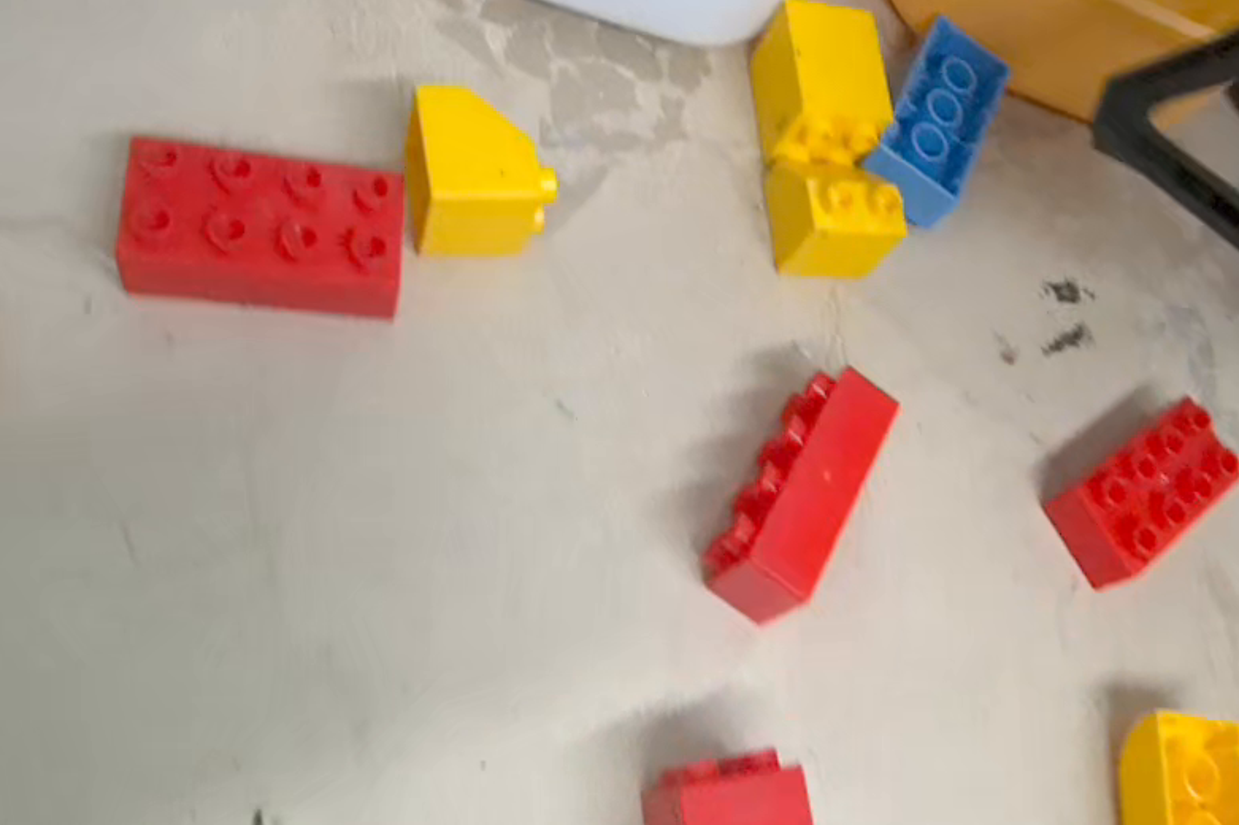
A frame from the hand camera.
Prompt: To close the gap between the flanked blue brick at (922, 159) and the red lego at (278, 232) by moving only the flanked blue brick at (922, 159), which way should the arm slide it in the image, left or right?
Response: Left.

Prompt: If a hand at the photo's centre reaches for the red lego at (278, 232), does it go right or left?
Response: Left.

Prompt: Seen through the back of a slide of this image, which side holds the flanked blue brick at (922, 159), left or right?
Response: Left.

